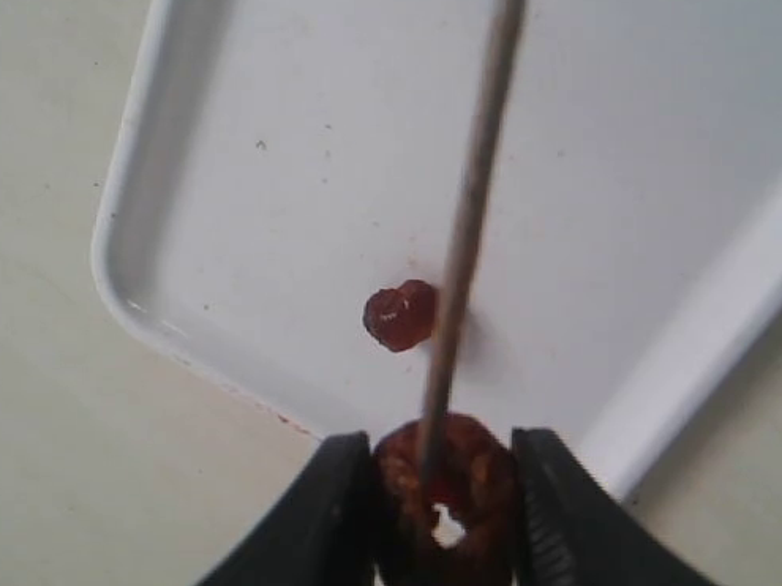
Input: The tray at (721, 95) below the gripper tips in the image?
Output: No.
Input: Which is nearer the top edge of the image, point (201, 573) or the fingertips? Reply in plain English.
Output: The fingertips are closer to the top edge than point (201, 573).
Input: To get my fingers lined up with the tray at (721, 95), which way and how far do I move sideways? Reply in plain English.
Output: The side-to-side move that centers the gripper on the tray is 0.072 m right.
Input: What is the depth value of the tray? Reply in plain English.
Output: The z-distance from the camera to the tray is 0.198 m.
